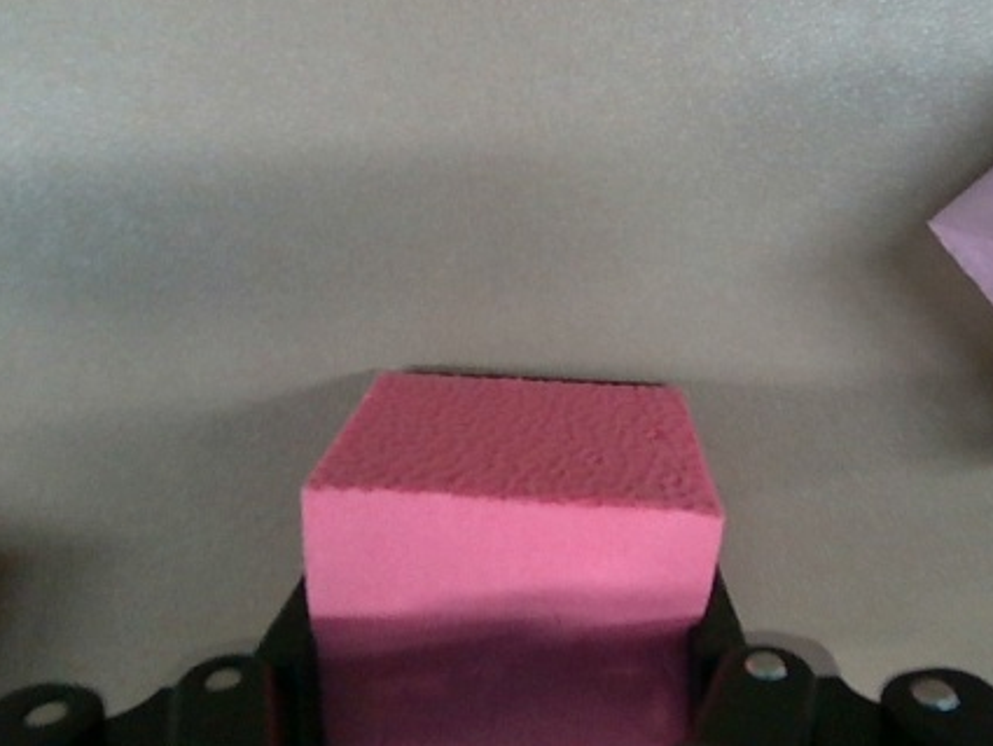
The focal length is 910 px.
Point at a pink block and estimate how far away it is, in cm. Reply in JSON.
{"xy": [515, 536], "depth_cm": 12.9}
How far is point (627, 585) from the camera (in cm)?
13.1
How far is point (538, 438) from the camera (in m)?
0.15
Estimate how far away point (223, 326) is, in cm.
18.5
